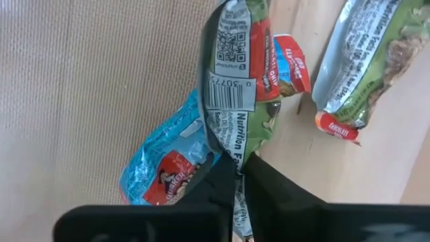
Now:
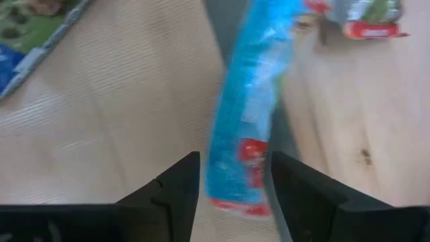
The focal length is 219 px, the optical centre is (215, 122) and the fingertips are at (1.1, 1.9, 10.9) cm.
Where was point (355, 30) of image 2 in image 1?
[324, 121]
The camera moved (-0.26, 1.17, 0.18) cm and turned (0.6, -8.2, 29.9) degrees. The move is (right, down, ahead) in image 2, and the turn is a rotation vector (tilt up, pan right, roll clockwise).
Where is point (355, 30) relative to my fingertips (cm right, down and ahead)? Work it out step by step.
Same point in image 1: (324, 121)
Lens distortion: small
Corrected for the turn = (324, 121) rotated by (-0.6, 8.2, -29.9) degrees = (349, 56)
Shift in y = 56 - 30 = 26 px
Pixels from centre = 56 - 122 = -66 px
Depth = (focal length · move down - pixels from centre · move ahead) / shift = (219 · 1.17 - (-66) · 0.18) / 26 = (256.23 - (-11.88)) / 26 = 268.11 / 26 = 10.3 cm
Right of the camera = (x - centre x) · depth / focal length = (355 - 215) · 10.3 / 219 = 6.6 cm
Down from the camera = (y - centre y) · depth / focal length = (30 - 122) · 10.3 / 219 = -4.3 cm
Offset = (right, down, depth) - fingertips = (6.6, -4.3, 10.3) - (1.1, 1.9, 10.9) = (5.5, -6.2, -0.6) cm
Would the fingertips close on that exact spot? no
